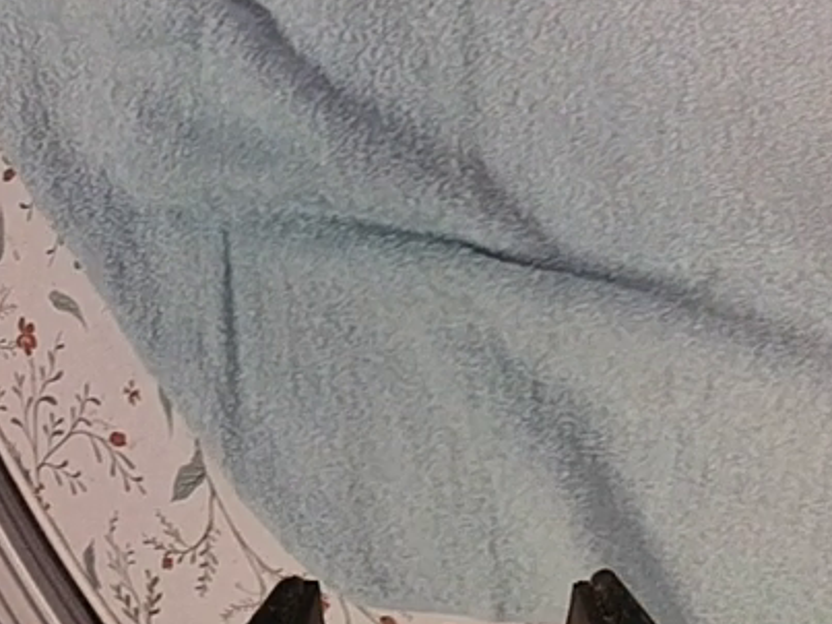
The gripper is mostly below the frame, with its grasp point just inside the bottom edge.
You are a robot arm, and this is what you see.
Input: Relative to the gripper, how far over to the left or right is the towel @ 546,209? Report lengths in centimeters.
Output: 3.6 to the right
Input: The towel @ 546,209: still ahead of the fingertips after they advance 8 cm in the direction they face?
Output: yep
